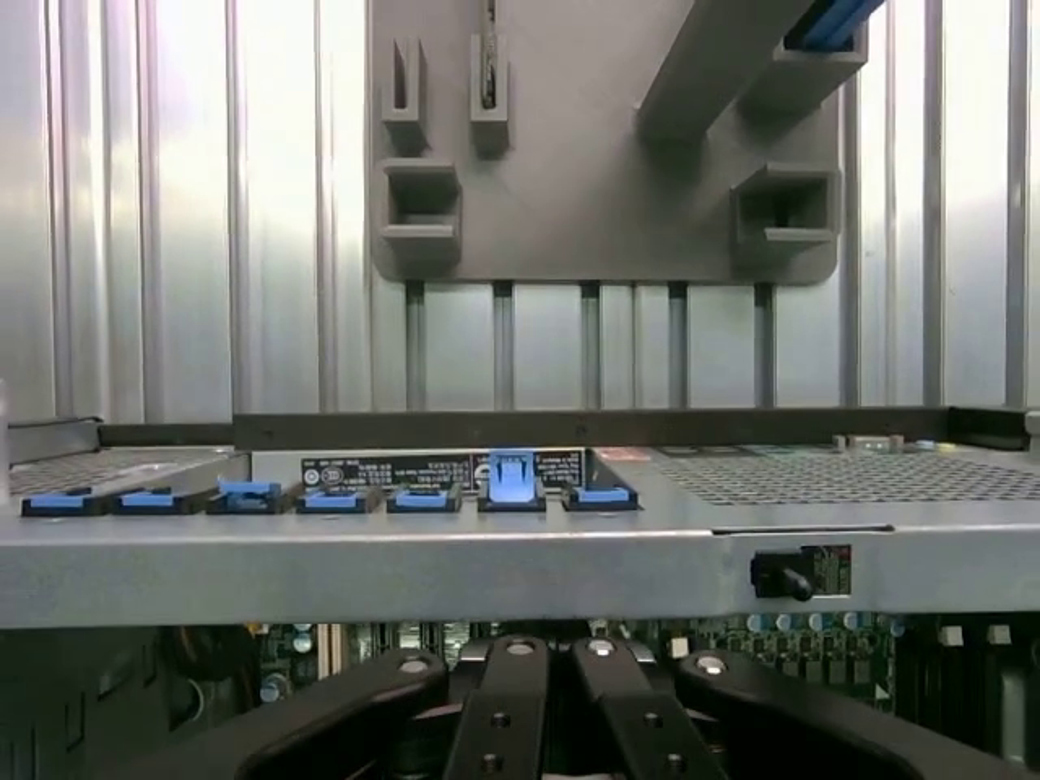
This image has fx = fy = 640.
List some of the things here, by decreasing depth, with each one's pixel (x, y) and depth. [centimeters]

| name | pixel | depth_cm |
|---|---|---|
| green circuit board | [850, 654] | 27.5 |
| gray plastic tool holder | [780, 212] | 27.4 |
| gray plastic tool holder | [421, 202] | 26.5 |
| gray plastic tool holder | [489, 127] | 26.5 |
| gray plastic tool holder | [403, 86] | 26.4 |
| gray plastic tool holder | [795, 83] | 26.4 |
| gray plastic tool holder | [720, 47] | 20.3 |
| blue plastic clip | [512, 480] | 15.4 |
| blue plastic clip | [228, 488] | 14.7 |
| blue plastic clip | [584, 494] | 14.3 |
| black plastic connector | [424, 499] | 14.3 |
| blue plastic clip | [134, 499] | 14.3 |
| blue plastic clip | [407, 499] | 14.3 |
| blue plastic clip | [314, 501] | 14.2 |
| black plastic connector | [314, 502] | 14.2 |
| black plastic connector | [163, 501] | 14.2 |
| black plastic connector | [78, 501] | 14.1 |
| blue plastic clip | [43, 501] | 14.1 |
| black plastic connector | [787, 574] | 11.9 |

